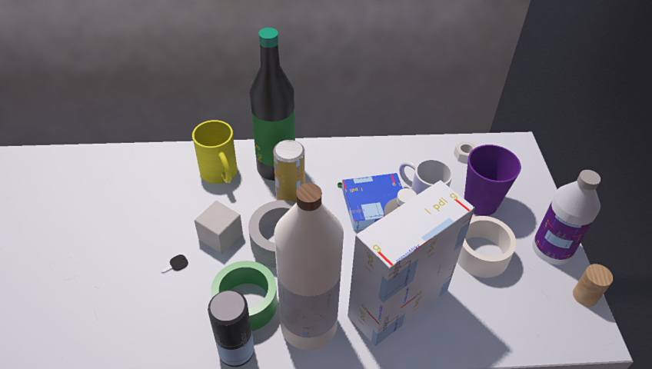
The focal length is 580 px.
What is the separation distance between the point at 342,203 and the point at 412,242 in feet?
1.092

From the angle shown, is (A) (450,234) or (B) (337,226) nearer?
(B) (337,226)

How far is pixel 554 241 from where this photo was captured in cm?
95.3

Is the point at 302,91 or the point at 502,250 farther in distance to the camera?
the point at 302,91

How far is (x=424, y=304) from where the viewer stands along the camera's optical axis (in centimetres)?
91.2

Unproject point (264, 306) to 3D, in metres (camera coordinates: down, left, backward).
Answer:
(0.183, 0.092, -0.870)

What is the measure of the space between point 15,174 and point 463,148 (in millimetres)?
868

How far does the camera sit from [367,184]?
1.069m

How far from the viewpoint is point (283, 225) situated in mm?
712

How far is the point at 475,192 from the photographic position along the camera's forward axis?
101.7 cm

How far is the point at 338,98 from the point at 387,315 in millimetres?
687

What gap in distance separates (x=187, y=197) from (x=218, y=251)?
0.466ft

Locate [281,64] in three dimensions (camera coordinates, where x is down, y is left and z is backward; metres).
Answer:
(-0.271, 0.100, -1.308)

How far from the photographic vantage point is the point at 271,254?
947 millimetres

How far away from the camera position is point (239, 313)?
2.511 ft

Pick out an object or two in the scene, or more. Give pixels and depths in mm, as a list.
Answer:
- nut (463,148): 1164 mm
- key (177,263): 971 mm
- can (288,169): 972 mm

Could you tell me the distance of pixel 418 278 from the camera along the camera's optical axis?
82.2 cm

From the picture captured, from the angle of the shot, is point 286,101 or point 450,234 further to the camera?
point 286,101
